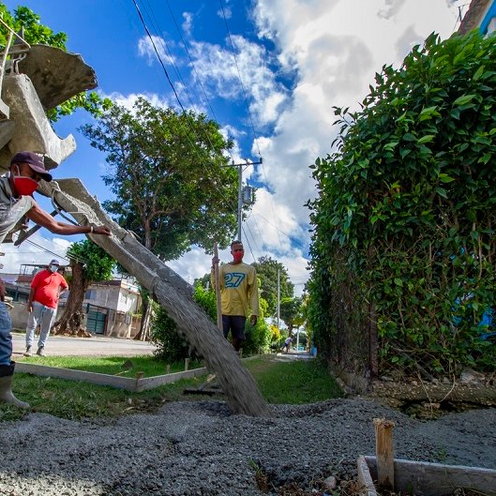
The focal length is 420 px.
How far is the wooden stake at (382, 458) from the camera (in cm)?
171.0
